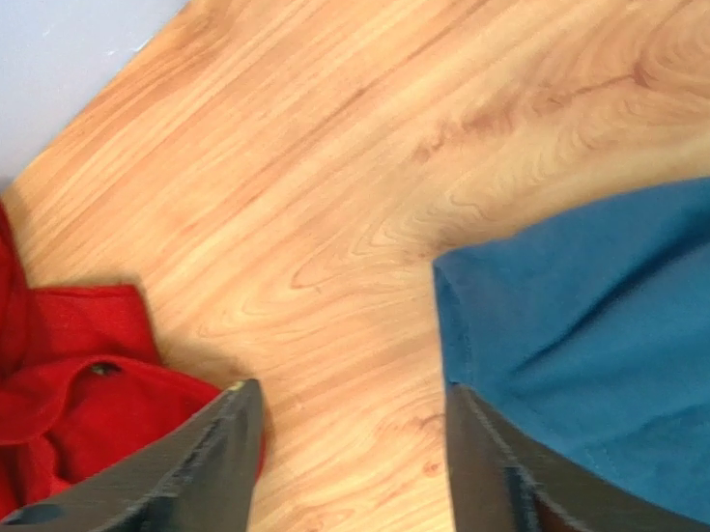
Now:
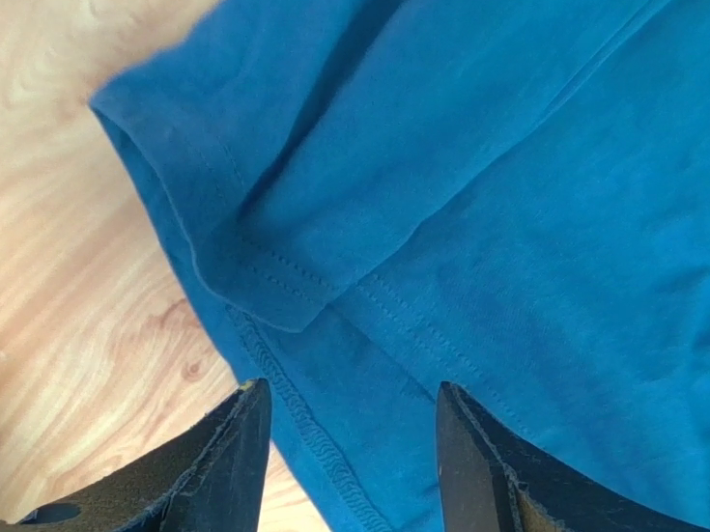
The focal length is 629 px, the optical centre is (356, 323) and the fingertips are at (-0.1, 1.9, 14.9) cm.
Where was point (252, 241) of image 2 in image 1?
[514, 391]
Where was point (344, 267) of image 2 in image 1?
[579, 432]
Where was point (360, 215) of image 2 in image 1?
[602, 396]
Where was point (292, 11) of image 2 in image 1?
[599, 241]
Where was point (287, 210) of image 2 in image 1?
[547, 376]
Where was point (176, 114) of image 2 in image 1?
[492, 290]
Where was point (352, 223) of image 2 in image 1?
[594, 400]
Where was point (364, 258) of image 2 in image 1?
[596, 429]
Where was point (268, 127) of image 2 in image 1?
[554, 319]
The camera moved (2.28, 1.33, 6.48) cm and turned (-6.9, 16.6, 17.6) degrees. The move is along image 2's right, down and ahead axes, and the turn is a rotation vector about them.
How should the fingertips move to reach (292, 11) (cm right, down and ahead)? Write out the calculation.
Match in image 1: (599, 241)
Lens distortion: small
Without the rotation = (599, 241) rotated by (6.9, -16.6, -17.6) degrees = (366, 129)
Parallax in y = 129 - 11 = 118 px
Pixels from centre = 129 - 323 = -194 px
Depth = (focal length × move down - pixels from centre × move ahead) / parallax = (629 × 1.33 - (-194) × 6.48) / 118 = (836.57 - (-1257.12)) / 118 = 2093.69 / 118 = 17.7 cm
Right of the camera = (x - centre x) × depth / focal length = (292 - 356) × 17.7 / 629 = -1.8 cm
Down from the camera = (y - centre y) × depth / focal length = (11 - 323) × 17.7 / 629 = -8.8 cm
Offset = (right, down, depth) - fingertips = (-1.8, -8.8, 17.7) - (-0.1, 1.9, 14.9) = (-1.7, -10.7, 2.8) cm
Between the fingers? no
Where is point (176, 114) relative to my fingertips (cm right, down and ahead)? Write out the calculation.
Match in image 1: (492, 290)
Lens distortion: small
Without the rotation = (492, 290) rotated by (6.9, -16.6, -17.6) degrees = (283, 203)
Parallax in x = 283 - 176 = 107 px
Pixels from centre = 283 - 356 = -73 px
Depth = (focal length × move right - pixels from centre × move ahead) / parallax = (629 × 2.28 - (-73) × 6.48) / 107 = (1434.12 - (-473.04)) / 107 = 1907.16 / 107 = 17.8 cm
Right of the camera = (x - centre x) × depth / focal length = (176 - 356) × 17.8 / 629 = -5.1 cm
Down from the camera = (y - centre y) × depth / focal length = (114 - 323) × 17.8 / 629 = -5.9 cm
Offset = (right, down, depth) - fingertips = (-5.1, -5.9, 17.8) - (-0.1, 1.9, 14.9) = (-5.0, -7.8, 2.9) cm
Between the fingers? no
